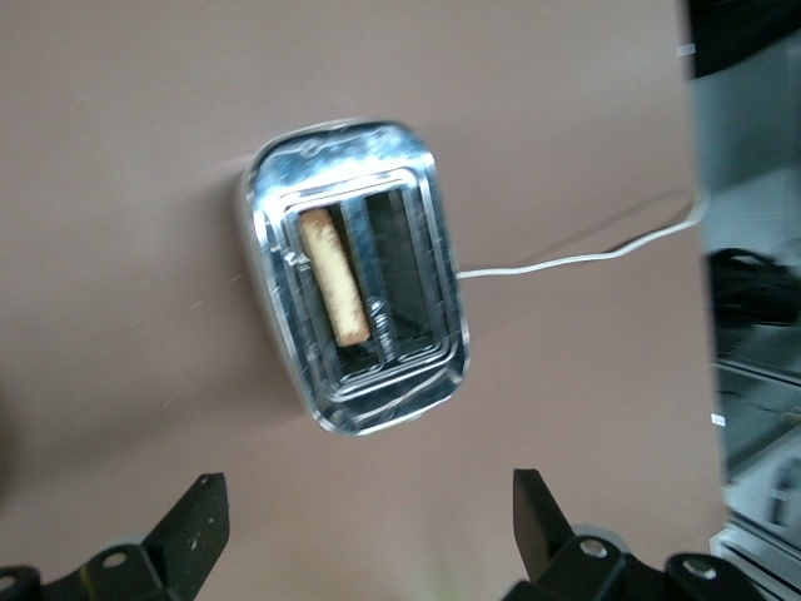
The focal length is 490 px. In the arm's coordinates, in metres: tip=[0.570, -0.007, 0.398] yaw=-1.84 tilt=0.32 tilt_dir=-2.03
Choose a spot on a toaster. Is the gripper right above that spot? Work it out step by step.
Toaster: pixel (357, 293)
Where the gripper would land: (297, 334)
Error right in the picture ≈ 0.050 m
Error up in the picture ≈ 0.027 m
Picture right, in the arm's axes = (cos(yaw), sin(yaw)) = (cos(-1.84), sin(-1.84)) = (-0.266, -0.964)
Picture up, in the arm's axes = (-sin(yaw), cos(yaw)) = (0.964, -0.266)
Move = error right × picture right + error up × picture up = 0.050 × (-0.266, -0.964) + 0.027 × (0.964, -0.266) = (0.013, -0.055) m
New position = tip + move = (0.570, -0.007) + (0.013, -0.055) = (0.583, -0.062) m
Distance to move = √(0.013² + (-0.055)²) = 0.057 m
Lined up (within 0.02 m)? 0.057 ≥ 0.02, so no
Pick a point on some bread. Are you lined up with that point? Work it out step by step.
Bread: pixel (333, 274)
Where the gripper would land: (297, 334)
Error right in the picture ≈ 0.030 m
Error up in the picture ≈ 0.044 m
Picture right, in the arm's axes = (cos(yaw), sin(yaw)) = (cos(-1.84), sin(-1.84)) = (-0.266, -0.964)
Picture up, in the arm's axes = (-sin(yaw), cos(yaw)) = (0.964, -0.266)
Move = error right × picture right + error up × picture up = 0.030 × (-0.266, -0.964) + 0.044 × (0.964, -0.266) = (0.034, -0.041) m
New position = tip + move = (0.570, -0.007) + (0.034, -0.041) = (0.604, -0.048) m
Distance to move = √(0.034² + (-0.041)²) = 0.053 m
Lined up (within 0.02 m)? 0.053 ≥ 0.02, so no
